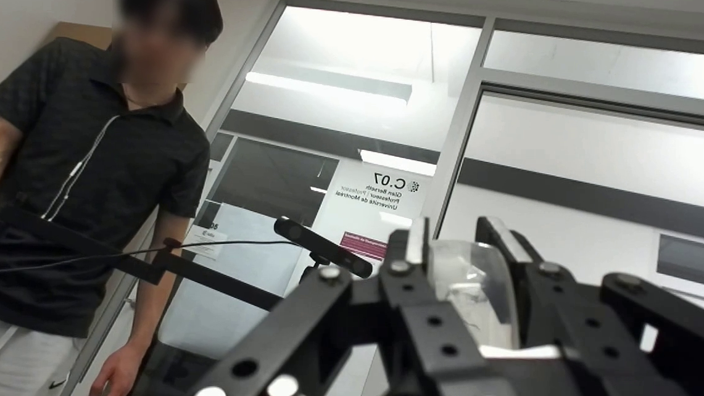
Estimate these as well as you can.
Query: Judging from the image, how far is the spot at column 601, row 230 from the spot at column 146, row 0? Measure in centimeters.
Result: Straight line: 185.5 cm.
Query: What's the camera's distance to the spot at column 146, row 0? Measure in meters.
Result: Roughly 0.898 m.
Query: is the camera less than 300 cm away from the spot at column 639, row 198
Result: Yes
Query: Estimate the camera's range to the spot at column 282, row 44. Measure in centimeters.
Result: Roughly 287.9 cm from the viewpoint.
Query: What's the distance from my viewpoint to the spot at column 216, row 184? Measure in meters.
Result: 2.798 m from the camera.
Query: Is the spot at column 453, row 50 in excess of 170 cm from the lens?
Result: Yes
